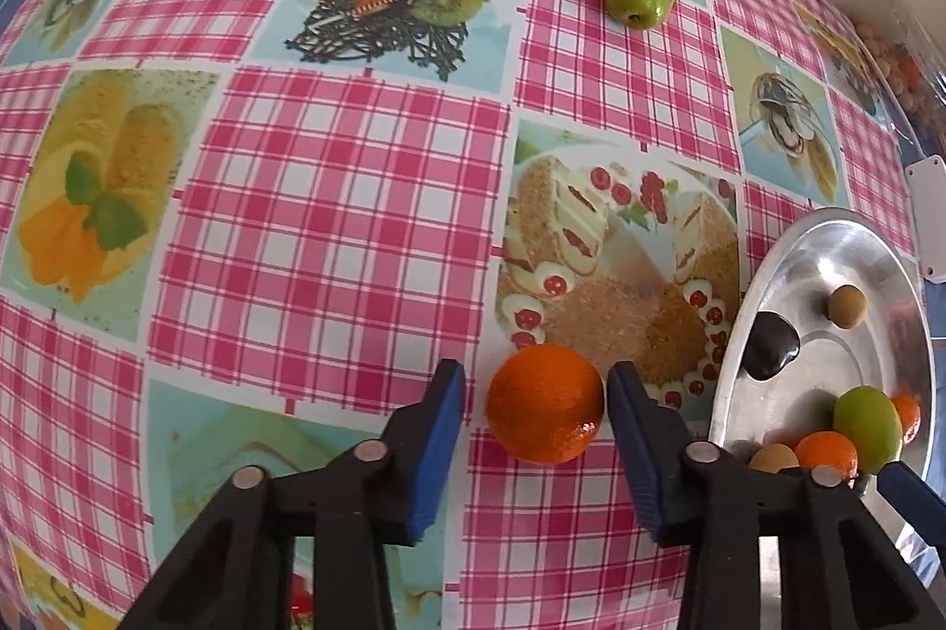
How wide is the orange fruit near x=545, y=400, for grasping purposes? Report lengths in centimetres. Use a full sentence.

The true width of the orange fruit near x=545, y=400 is 3.3 centimetres.

So how far away from us is the orange fruit near x=545, y=400 in this picture? Report lengths in centimetres. Use a full sentence.

In this image, the depth of the orange fruit near x=545, y=400 is roughly 11.3 centimetres.

